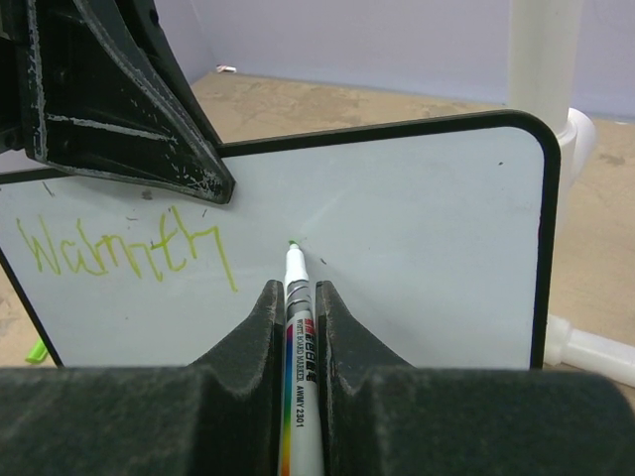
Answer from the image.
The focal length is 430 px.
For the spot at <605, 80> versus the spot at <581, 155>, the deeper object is the spot at <605, 80>.
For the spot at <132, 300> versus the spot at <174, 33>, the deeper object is the spot at <174, 33>.
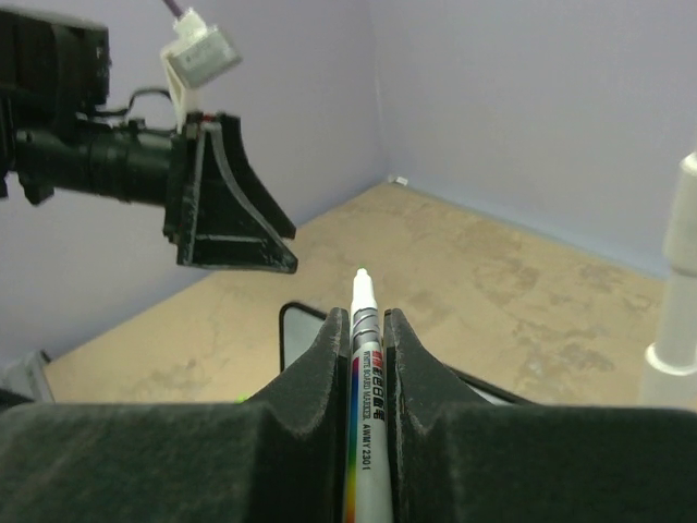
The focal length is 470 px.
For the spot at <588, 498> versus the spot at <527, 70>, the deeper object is the spot at <527, 70>.
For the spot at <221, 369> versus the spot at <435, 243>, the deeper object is the spot at <435, 243>.
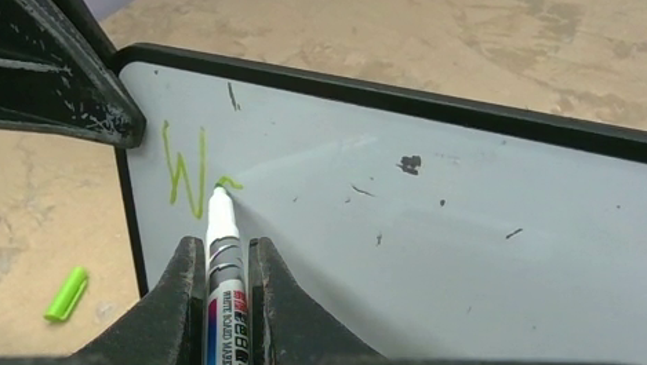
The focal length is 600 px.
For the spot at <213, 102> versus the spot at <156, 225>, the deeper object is the spot at <156, 225>.
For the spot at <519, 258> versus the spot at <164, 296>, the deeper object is the spot at <519, 258>.
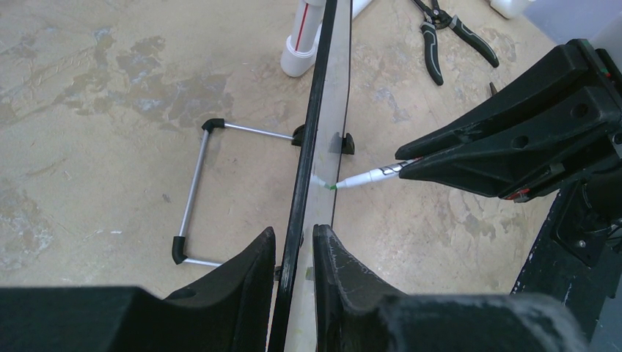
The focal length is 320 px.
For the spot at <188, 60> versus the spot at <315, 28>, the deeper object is the spot at <188, 60>.
